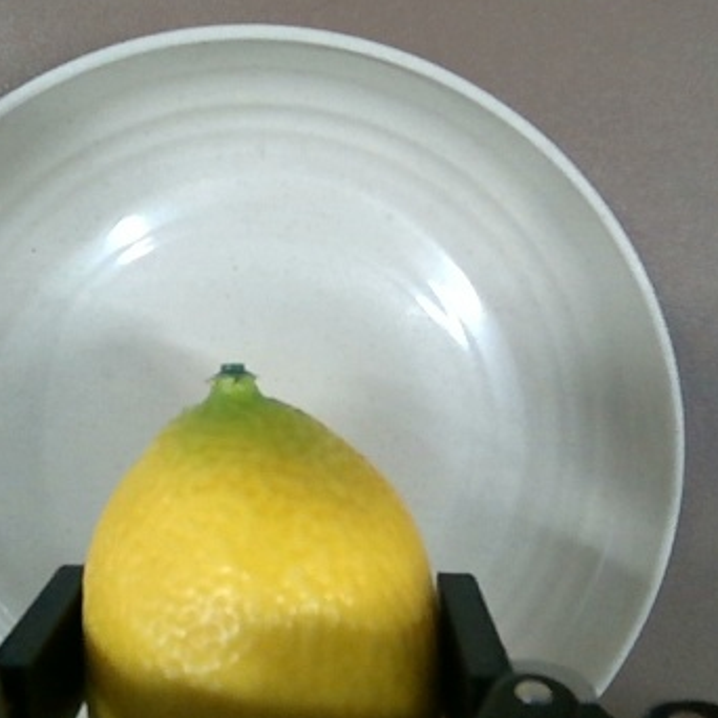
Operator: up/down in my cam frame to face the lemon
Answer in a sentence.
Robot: The gripper, to aim squarely at the lemon, must move in the image up.
